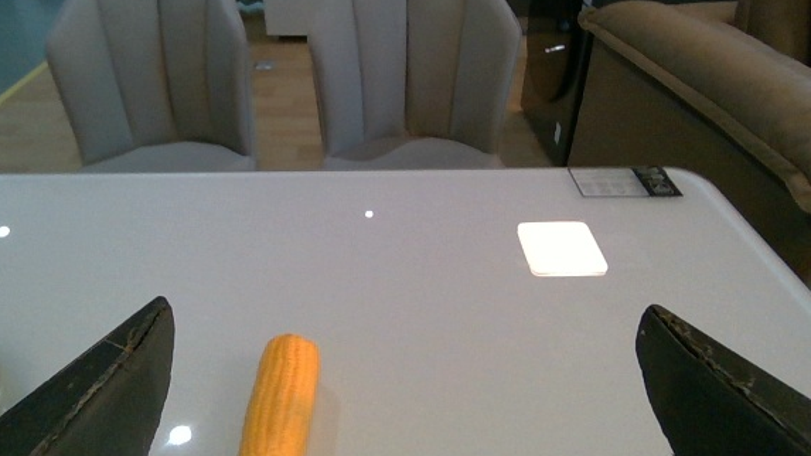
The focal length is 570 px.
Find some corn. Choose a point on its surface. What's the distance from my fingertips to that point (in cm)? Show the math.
Where the fingertips would meet: pixel (402, 322), depth ≈ 10.0 cm
Corn: pixel (275, 426), depth ≈ 41.3 cm
Ahead = object depth - fingertip depth = 41.3 - 10.0 = 31.3 cm
Right of the fingertips ≈ -6.9 cm
Down from the fingertips ≈ 14.8 cm
Total distance = sqrt(ahead^2 + right^2 + down^2) = sqrt(31.3^2 + (-6.9)^2 + 14.8^2) = 35.3 cm
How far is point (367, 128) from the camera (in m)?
1.364
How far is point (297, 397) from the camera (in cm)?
43.7
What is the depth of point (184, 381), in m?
0.508
